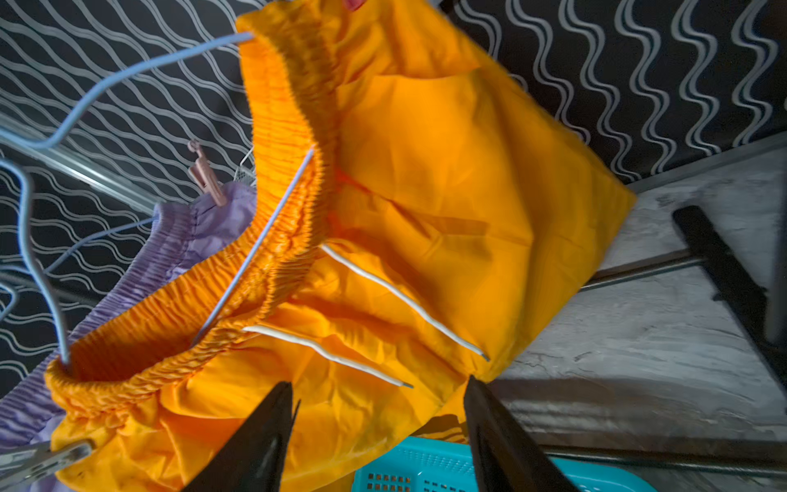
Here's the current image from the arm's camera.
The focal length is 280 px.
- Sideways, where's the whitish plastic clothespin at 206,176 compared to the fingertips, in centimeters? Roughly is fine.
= left by 22
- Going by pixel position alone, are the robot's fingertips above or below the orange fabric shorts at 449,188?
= below
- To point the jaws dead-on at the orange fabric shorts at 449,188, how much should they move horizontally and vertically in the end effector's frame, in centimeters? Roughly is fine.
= right by 6 and up by 2
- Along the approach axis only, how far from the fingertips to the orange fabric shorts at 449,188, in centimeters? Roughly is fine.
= 16
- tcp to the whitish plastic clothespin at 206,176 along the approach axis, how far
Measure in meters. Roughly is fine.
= 0.28
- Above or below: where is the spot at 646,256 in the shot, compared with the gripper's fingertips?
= above
